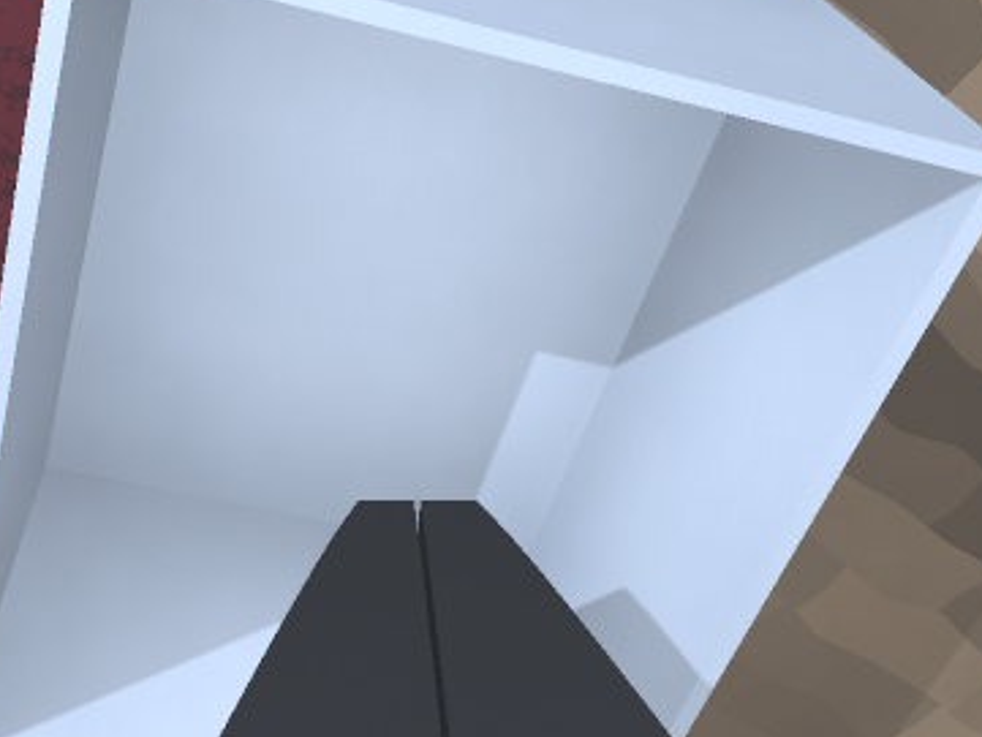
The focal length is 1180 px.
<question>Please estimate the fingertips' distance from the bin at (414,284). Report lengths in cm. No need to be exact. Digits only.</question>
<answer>6</answer>
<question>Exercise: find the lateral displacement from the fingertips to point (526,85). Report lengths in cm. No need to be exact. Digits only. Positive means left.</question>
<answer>-2</answer>
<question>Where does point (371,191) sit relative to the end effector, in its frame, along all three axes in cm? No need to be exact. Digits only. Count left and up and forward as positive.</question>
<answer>0, 1, 6</answer>
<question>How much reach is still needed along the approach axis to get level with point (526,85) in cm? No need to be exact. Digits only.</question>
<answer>6</answer>
